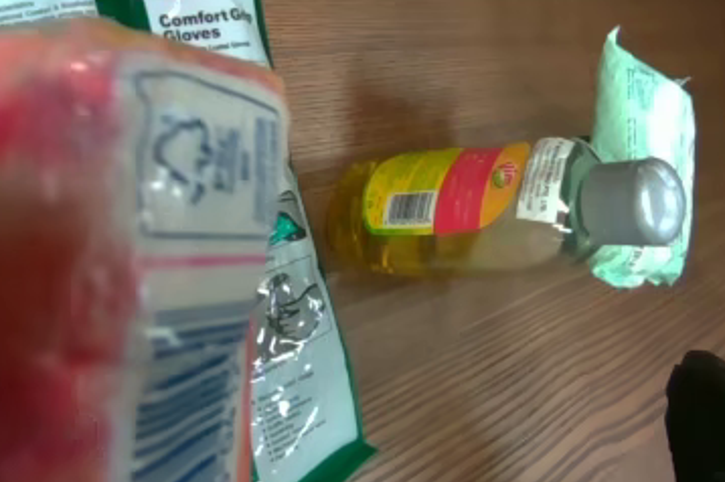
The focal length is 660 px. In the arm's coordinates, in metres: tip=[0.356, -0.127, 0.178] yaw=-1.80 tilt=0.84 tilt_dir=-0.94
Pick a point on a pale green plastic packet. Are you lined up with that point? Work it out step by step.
Pale green plastic packet: pixel (642, 128)
Where the gripper would land if lowered straight down: (26, 302)
Error right in the image ≈ 0.258 m
Error up in the image ≈ 0.083 m
Image right, in the arm's axes = (cos(yaw), sin(yaw)) = (cos(-1.80), sin(-1.80)) = (-0.227, -0.974)
Image up, in the arm's axes = (-sin(yaw), cos(yaw)) = (0.974, -0.227)
Move = error right × image right + error up × image up = 0.258 × (-0.227, -0.974) + 0.083 × (0.974, -0.227) = (0.022, -0.270) m
Goal = tip + move = (0.356, -0.127) + (0.022, -0.270) = (0.378, -0.397) m
Length of the move = √(0.022² + (-0.270)²) = 0.271 m
Lined up (within 0.02 m)? 0.271 ≥ 0.02, so no
